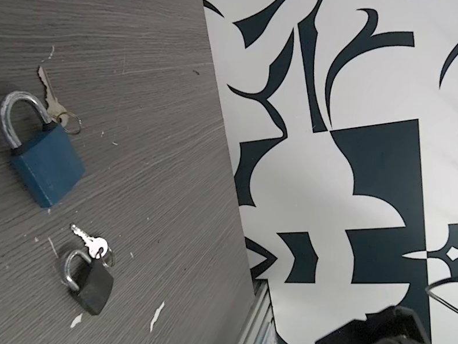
Query: What length does the black padlock @ 87,280 have?
Result: 47 millimetres.
Query: Exceeds 13 millimetres in width: the black padlock @ 87,280?
Result: Yes.
Query: How far is the black padlock @ 87,280 from the key @ 95,244?
Result: 31 millimetres.
